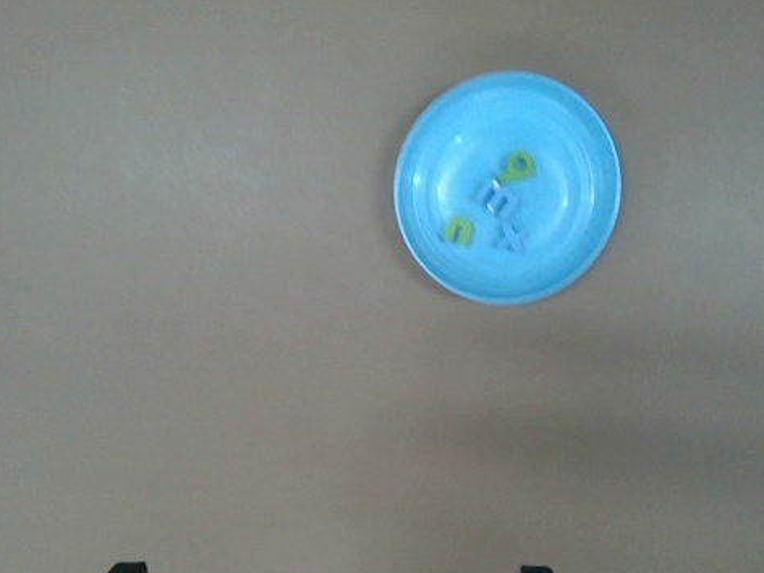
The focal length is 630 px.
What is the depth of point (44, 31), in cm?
57.4
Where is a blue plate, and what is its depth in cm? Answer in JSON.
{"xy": [509, 180], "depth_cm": 56.9}
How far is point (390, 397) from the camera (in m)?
0.62
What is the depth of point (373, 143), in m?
0.58
